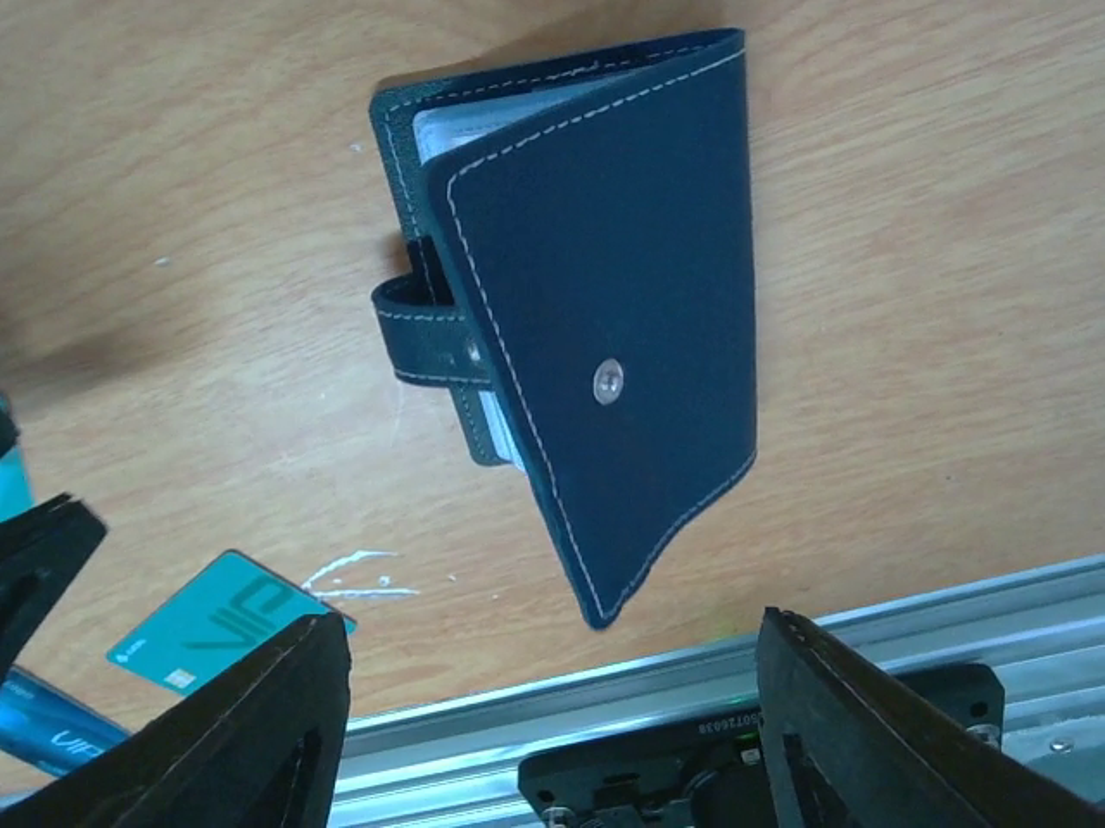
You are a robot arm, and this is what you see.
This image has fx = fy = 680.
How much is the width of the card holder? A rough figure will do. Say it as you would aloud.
nine centimetres
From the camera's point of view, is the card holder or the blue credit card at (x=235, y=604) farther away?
the blue credit card
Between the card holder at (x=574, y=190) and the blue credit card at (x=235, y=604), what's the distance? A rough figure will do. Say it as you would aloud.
nineteen centimetres
